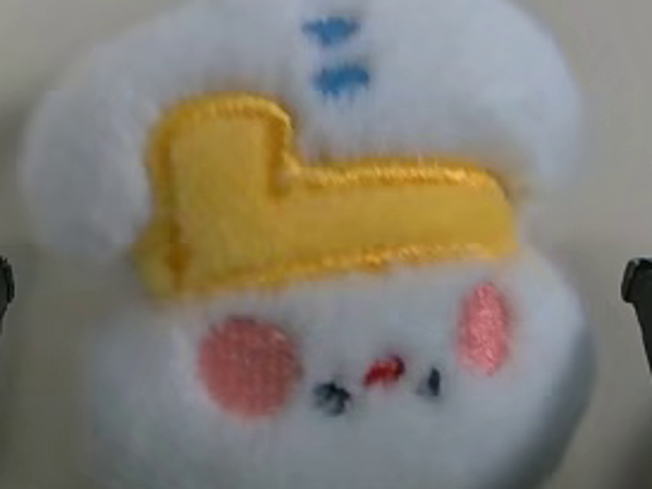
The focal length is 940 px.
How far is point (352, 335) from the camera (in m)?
0.084
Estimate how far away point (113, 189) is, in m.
0.088
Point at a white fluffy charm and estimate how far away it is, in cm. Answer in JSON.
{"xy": [337, 378], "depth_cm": 8.4}
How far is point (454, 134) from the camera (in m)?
0.092
